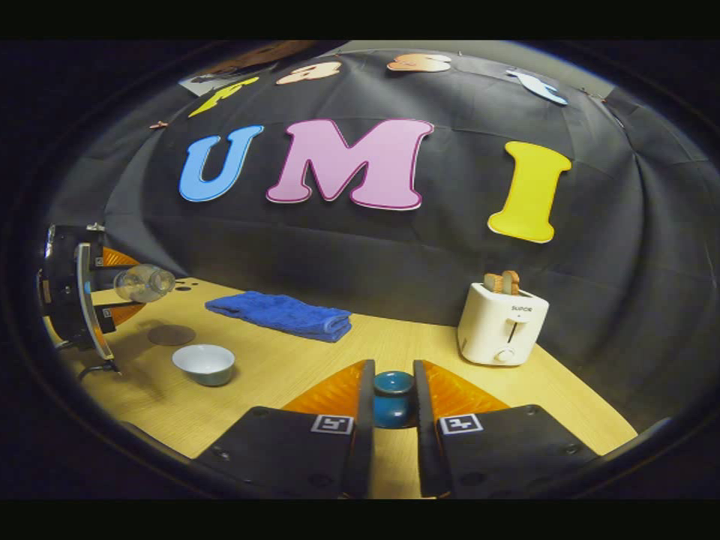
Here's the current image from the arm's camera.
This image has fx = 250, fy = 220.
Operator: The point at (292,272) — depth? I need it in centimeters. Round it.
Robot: About 63 cm
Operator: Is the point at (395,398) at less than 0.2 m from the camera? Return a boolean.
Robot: True
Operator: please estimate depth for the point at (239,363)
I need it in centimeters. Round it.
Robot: About 31 cm
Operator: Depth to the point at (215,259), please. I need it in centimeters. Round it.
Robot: About 68 cm
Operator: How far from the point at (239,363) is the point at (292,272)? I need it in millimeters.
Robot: About 349 mm
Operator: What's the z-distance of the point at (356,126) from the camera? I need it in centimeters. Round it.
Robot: About 53 cm
